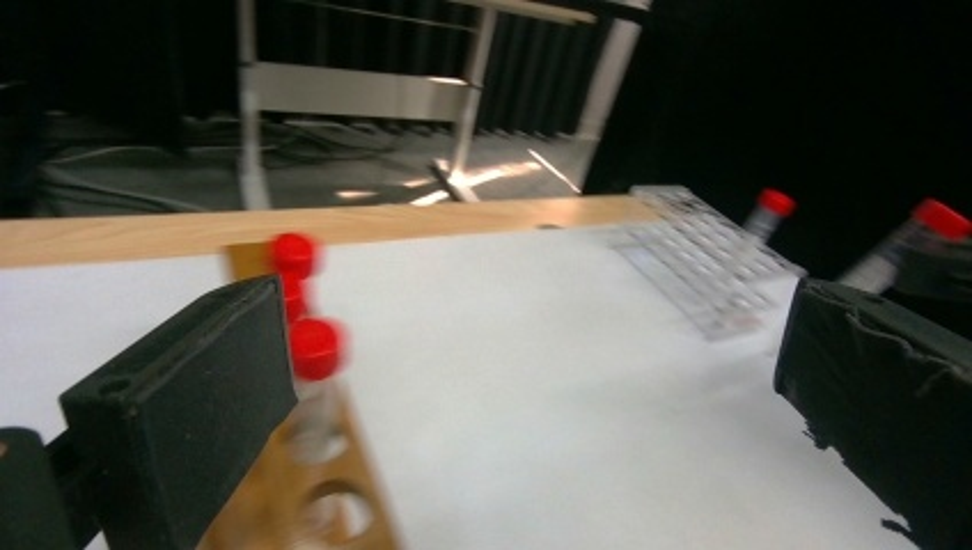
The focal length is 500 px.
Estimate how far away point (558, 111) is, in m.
2.624
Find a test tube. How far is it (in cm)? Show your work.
Position in the image: (773, 205)
Opposite edges: (755, 241), (781, 193)
Apparent size = sqrt((781 - 755)^2 + (241 - 193)^2) = 55 px
Physical size ≈ 4.5 cm
Depth = focal length * physical size / apparent size = 500 * 4.5 / 55 = 40.9 cm
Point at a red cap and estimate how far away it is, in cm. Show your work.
Position in the image: (315, 335)
Opposite edges: (316, 319), (316, 379)
Apparent size = 379 - 319 = 60 px
Physical size ≈ 2.0 cm
Depth = focal length * physical size / apparent size = 500 * 2.0 / 60 = 16.7 cm
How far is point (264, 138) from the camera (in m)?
1.941
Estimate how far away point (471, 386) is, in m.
0.341
